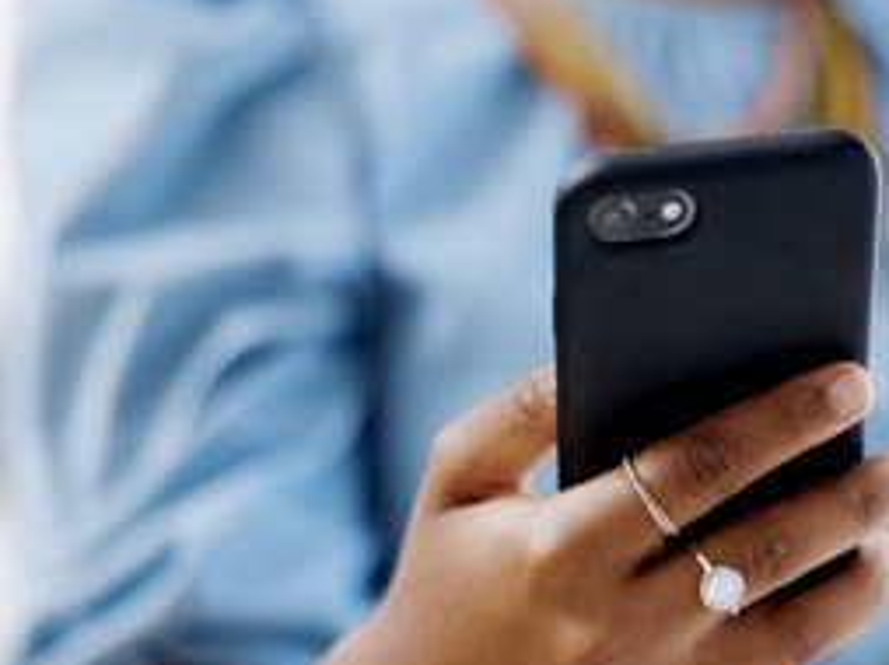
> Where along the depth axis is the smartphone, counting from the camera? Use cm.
57.1 cm
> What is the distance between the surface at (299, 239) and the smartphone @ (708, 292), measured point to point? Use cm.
16.4 cm
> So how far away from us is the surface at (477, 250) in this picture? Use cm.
68.5 cm
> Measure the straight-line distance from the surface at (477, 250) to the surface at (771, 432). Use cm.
14.8 cm
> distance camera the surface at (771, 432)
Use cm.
56.9 cm
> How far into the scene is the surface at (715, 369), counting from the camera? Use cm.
57.5 cm
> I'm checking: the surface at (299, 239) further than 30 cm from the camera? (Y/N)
Y
